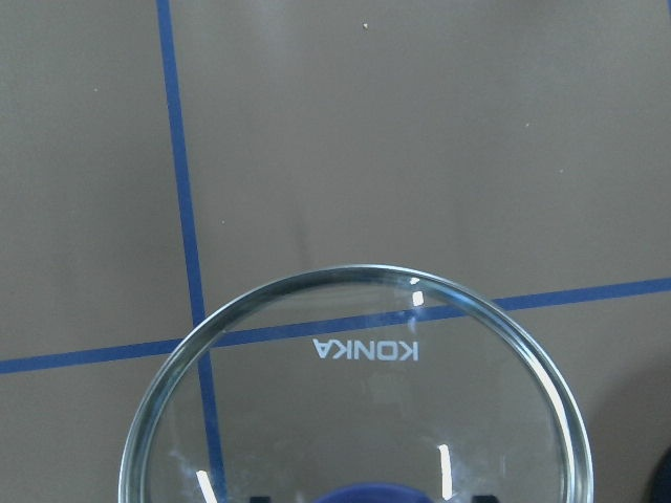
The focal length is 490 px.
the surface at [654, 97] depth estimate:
37.7 centimetres
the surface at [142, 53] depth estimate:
38.2 centimetres
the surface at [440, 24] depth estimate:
38.1 centimetres
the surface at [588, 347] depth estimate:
37.0 centimetres
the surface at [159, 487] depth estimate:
22.0 centimetres
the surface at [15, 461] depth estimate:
37.2 centimetres
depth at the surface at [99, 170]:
37.9 centimetres
